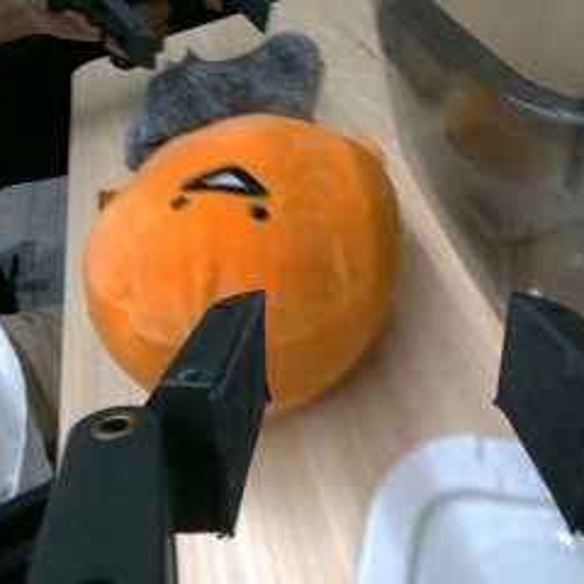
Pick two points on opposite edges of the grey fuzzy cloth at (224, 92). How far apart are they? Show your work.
True size ≈ 14.7 cm
Opposite edges: (139, 116), (319, 66)
Size in the image = √((319 - 139)² + (116 - 66)²) = 187 px
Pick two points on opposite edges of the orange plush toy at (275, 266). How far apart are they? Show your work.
True size ≈ 11.2 cm
Opposite edges: (96, 227), (393, 292)
Size in the image = √((393 - 96)² + (292 - 227)²) = 304 px
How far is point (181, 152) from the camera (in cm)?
19.8
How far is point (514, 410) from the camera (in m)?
0.101
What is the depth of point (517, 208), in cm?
17.0
